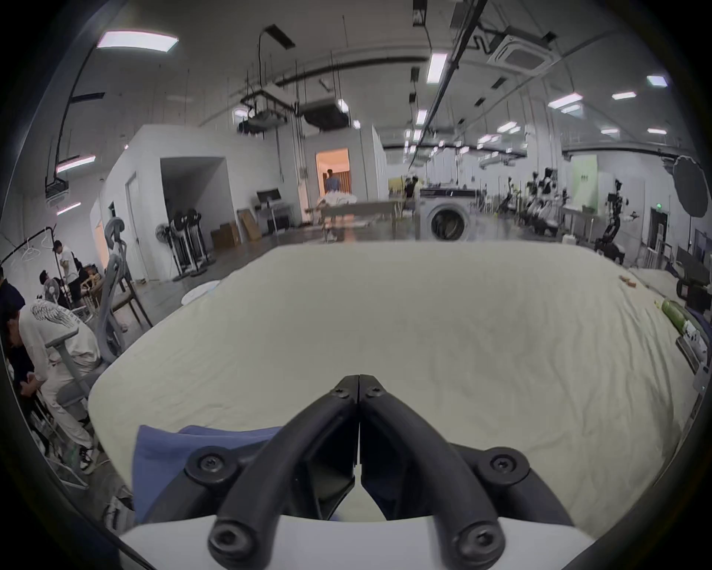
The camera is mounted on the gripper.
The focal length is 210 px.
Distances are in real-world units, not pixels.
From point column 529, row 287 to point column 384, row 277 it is 0.44 m.
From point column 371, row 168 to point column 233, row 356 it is 6.85 m.
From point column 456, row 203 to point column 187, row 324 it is 2.14 m.
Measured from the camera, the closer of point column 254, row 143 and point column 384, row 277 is point column 384, row 277.
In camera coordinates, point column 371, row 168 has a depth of 5.97 m.
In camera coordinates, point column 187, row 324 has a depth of 0.44 m.
